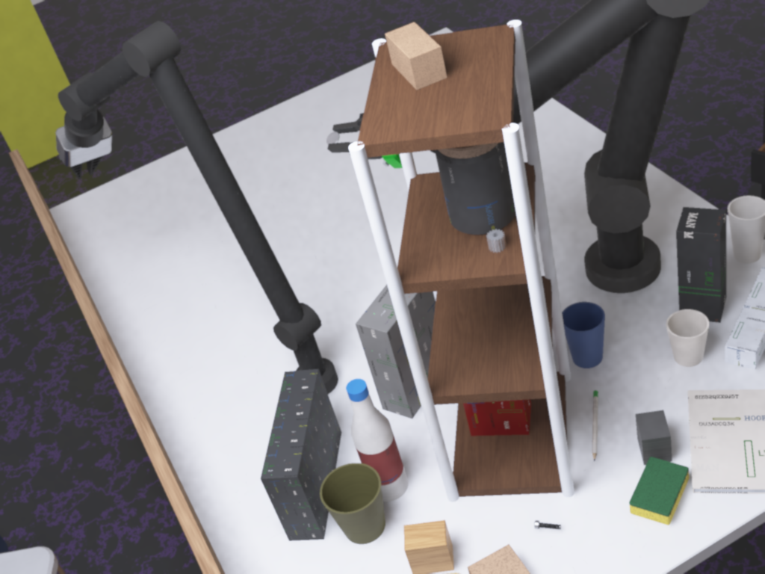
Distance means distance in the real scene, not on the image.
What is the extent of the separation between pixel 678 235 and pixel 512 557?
0.57m

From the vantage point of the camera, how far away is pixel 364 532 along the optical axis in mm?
1549

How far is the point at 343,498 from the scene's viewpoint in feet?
5.23

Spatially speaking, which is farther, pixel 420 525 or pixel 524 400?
pixel 524 400

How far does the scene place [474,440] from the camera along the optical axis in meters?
1.66

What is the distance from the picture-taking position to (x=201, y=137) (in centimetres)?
154.5

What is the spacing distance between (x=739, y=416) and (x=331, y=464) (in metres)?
0.63

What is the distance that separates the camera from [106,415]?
2.95 metres

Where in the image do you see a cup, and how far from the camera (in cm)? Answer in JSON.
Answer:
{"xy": [585, 332], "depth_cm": 167.2}

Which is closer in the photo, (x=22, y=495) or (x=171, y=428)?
(x=171, y=428)

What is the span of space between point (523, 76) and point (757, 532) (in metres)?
1.34

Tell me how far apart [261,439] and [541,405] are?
0.47 m

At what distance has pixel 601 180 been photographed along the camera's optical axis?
5.700 feet

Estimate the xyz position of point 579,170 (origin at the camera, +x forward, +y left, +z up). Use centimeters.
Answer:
(214.3, -40.1, 23.7)

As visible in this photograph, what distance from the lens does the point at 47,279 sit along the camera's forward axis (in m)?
3.50

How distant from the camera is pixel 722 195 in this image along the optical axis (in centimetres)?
308.4

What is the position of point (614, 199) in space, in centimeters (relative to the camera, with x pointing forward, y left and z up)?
(172.7, -38.1, 14.4)

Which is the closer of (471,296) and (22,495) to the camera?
(471,296)
